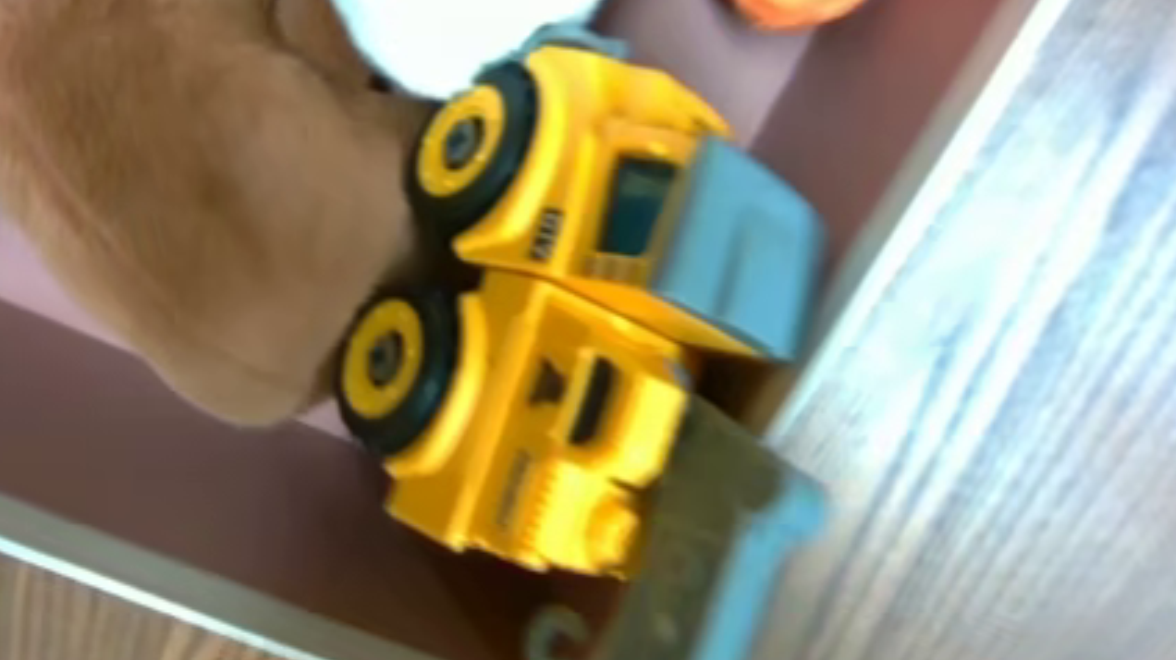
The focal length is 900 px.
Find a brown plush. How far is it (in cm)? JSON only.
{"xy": [187, 142], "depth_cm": 15.8}
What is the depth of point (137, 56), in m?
0.153
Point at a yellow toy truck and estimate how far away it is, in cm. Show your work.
Pixel: (630, 237)
Edge pixels: (495, 554), (670, 74)
Size in the image = √((670 - 495)² + (554 - 74)²) = 511 px
Physical size ≈ 8.8 cm
Depth = focal length · physical size / size in the image = 900 · 8.8 / 511 = 15.5 cm
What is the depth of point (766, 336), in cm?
14.7
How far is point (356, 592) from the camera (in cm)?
21.7
